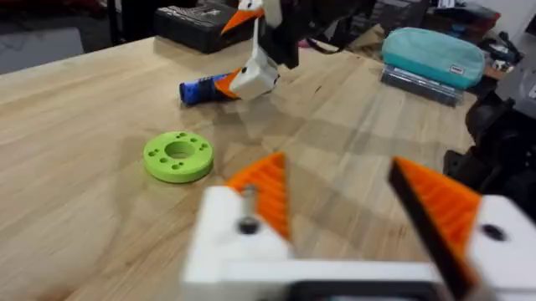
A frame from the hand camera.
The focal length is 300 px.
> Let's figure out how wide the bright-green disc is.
Somewhere near 3.3 inches.
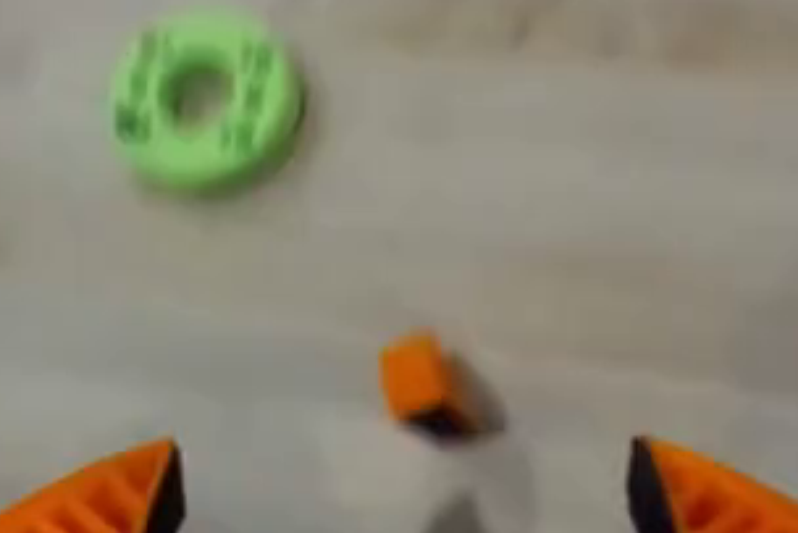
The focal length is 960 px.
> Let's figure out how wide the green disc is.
Somewhere near 3.5 inches.
